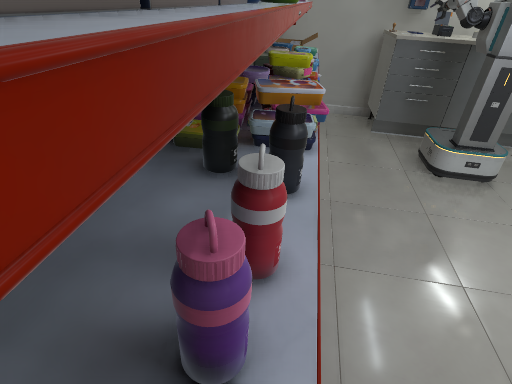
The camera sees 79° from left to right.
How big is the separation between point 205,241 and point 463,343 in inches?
55.29

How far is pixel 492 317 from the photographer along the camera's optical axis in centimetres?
133.3

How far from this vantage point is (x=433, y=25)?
3045mm

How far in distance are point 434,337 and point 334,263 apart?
0.502 m

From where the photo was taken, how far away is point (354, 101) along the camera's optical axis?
3.541 metres

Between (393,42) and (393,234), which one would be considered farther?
(393,42)

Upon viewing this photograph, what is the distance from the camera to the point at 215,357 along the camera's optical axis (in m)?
0.295

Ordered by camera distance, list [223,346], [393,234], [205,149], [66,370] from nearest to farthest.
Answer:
[223,346]
[66,370]
[205,149]
[393,234]

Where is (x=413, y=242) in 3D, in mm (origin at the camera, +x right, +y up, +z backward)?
(877, -281, -1727)

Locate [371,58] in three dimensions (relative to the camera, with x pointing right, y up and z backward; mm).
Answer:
(1223, 1414, -3285)

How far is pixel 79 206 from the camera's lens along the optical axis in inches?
2.49

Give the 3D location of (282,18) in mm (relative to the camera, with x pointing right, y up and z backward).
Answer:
(34, 223, -399)

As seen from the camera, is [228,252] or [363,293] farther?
[363,293]

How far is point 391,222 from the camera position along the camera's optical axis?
1875 mm

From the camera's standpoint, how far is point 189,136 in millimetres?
797

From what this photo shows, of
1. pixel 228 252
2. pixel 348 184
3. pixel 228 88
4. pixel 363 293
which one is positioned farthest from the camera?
pixel 348 184

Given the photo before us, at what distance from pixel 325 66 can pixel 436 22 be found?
106.7cm

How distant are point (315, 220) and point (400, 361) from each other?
907mm

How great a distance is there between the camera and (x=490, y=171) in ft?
7.375

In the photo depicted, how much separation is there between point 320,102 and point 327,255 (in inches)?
35.93

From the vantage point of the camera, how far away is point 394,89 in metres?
2.868

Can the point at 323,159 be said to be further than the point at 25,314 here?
Yes

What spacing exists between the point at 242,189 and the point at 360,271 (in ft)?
4.302
